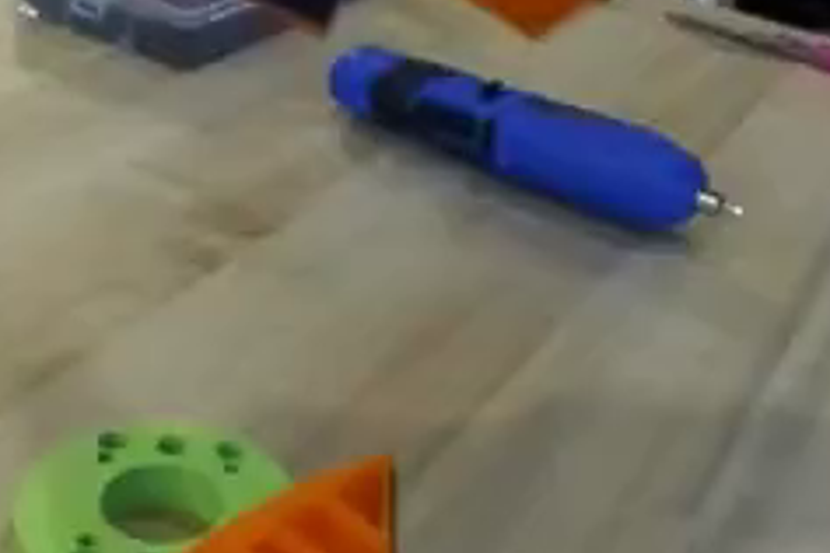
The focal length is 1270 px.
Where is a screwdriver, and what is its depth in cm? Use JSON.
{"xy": [558, 148], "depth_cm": 62.0}
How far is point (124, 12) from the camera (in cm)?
71.4
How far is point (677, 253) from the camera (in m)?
0.621
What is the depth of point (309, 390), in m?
0.490
